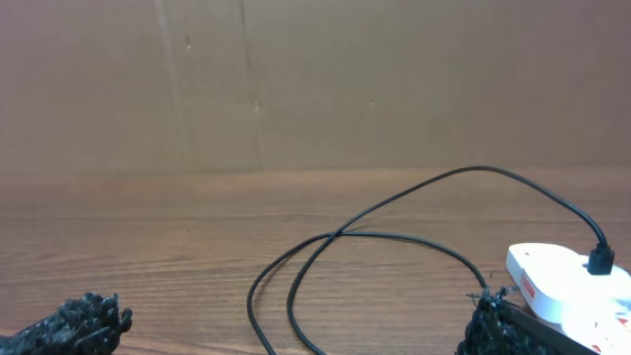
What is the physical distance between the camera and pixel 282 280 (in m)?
0.385

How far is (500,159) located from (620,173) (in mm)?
160

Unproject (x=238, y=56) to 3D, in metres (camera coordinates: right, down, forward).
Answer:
(-0.125, -0.197, 0.586)

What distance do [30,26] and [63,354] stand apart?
0.750 m

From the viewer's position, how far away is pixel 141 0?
567 millimetres

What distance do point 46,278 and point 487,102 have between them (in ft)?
2.133

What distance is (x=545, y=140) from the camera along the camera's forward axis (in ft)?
1.925

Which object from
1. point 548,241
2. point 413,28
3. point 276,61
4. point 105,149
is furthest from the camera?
point 105,149

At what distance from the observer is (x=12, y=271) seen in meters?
0.424

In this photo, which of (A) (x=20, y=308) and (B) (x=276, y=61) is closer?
(A) (x=20, y=308)

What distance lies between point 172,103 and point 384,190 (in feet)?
1.287

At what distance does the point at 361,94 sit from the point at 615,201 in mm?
371

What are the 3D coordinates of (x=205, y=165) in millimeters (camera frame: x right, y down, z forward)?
(-206, -23, 667)

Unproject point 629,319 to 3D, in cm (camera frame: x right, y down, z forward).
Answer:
(23.2, 10.6, 27.8)

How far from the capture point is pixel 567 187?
52.7cm

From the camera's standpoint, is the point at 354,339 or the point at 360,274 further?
the point at 360,274

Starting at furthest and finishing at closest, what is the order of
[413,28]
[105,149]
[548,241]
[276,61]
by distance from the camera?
1. [105,149]
2. [276,61]
3. [413,28]
4. [548,241]

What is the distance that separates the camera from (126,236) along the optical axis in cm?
48.0

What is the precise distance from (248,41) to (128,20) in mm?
206

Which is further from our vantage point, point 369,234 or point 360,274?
point 369,234

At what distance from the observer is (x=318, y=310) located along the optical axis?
343mm

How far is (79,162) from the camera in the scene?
0.695m

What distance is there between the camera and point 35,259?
0.446 meters
